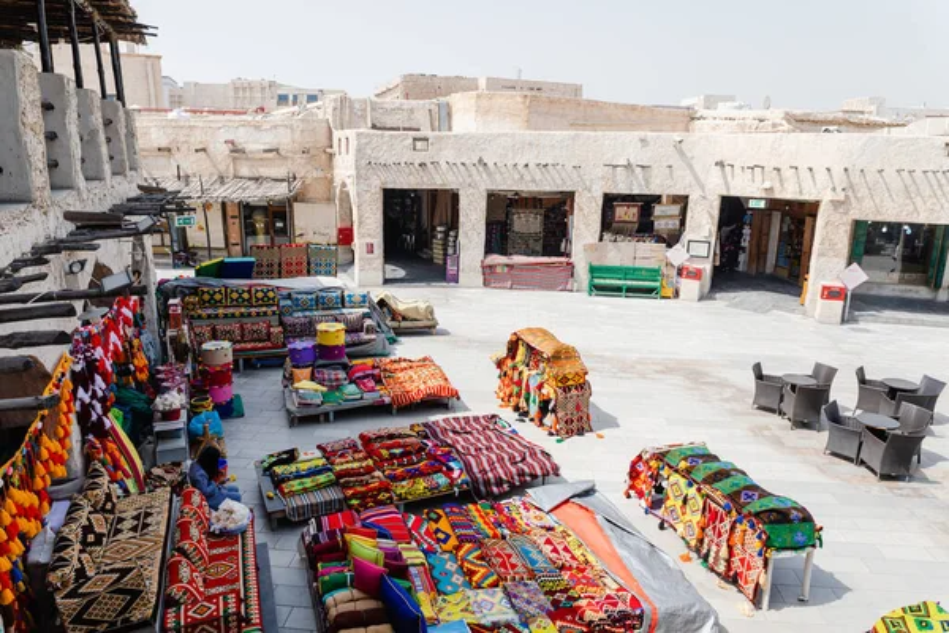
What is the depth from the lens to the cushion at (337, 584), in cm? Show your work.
Edges: (319, 587), (352, 576)
Actual size parallel to the image plane ≈ 30.7 cm
Apparent size = √((352 − 319)² + (587 − 576)²) = 35 px
Focal length ≈ 660 px
Distance from the camera = focal length × actual size ÷ apparent size = 660 × 30.7 ÷ 35 = 578.9 cm
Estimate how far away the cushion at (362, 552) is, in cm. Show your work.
Edges: (346, 545), (384, 555)
Actual size parallel to the image plane ≈ 34.8 cm
Apparent size = √((384 − 346)² + (555 − 545)²) = 39 px
Distance from the camera = focal length × actual size ÷ apparent size = 660 × 34.8 ÷ 39 = 588.9 cm
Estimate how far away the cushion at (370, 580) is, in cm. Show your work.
Edges: (352, 562), (385, 574)
Actual size parallel to the image plane ≈ 30.1 cm
Apparent size = √((385 − 352)² + (574 − 562)²) = 35 px
Distance from the camera = focal length × actual size ÷ apparent size = 660 × 30.1 ÷ 35 = 567.6 cm
